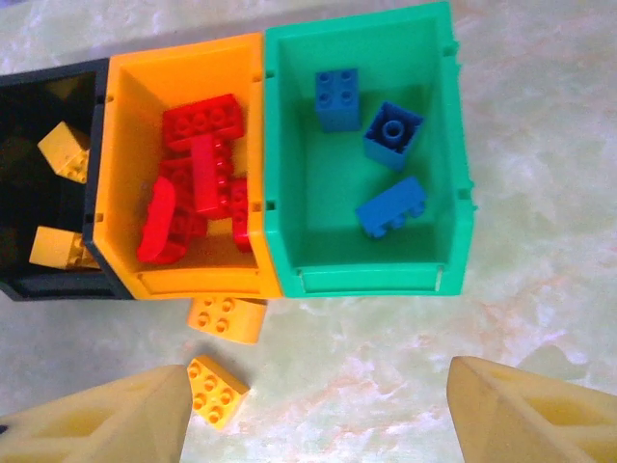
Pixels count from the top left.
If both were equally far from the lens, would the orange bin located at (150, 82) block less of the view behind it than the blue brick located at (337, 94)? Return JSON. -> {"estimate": "no"}
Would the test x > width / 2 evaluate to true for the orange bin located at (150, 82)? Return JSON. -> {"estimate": "no"}
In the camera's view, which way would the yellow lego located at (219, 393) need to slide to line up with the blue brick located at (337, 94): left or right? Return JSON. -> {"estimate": "right"}
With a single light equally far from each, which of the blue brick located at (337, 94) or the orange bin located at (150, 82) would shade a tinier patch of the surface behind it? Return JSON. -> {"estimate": "the blue brick"}
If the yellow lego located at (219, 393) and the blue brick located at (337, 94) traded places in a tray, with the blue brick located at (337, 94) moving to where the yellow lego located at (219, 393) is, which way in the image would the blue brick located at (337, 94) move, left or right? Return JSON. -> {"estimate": "left"}
